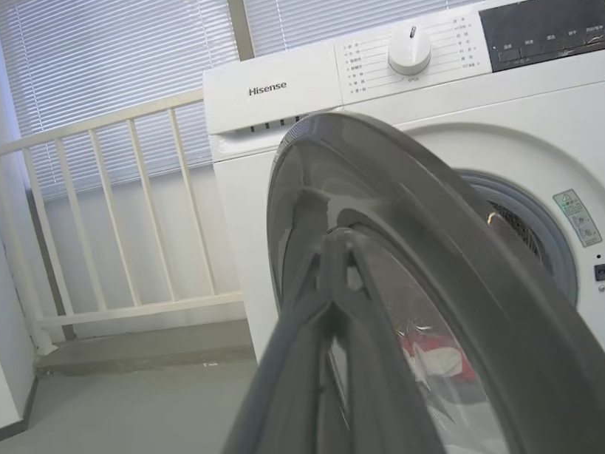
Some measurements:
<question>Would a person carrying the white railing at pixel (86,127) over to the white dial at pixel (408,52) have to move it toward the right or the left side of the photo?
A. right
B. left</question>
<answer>A. right</answer>
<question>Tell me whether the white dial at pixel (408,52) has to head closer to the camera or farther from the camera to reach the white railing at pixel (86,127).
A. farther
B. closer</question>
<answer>A. farther</answer>
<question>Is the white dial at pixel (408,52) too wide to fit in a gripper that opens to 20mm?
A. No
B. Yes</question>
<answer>B. Yes</answer>
